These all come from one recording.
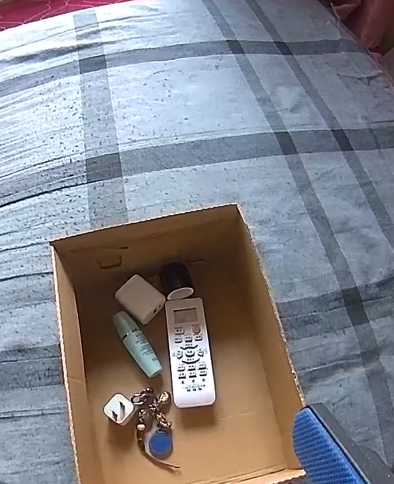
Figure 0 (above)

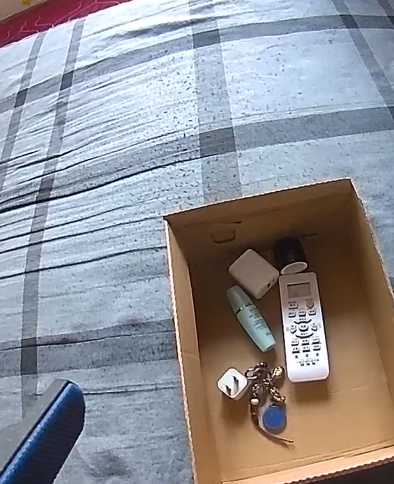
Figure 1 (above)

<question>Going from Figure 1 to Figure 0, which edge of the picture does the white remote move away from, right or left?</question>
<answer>Right</answer>
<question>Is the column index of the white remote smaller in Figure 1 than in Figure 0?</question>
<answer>No</answer>
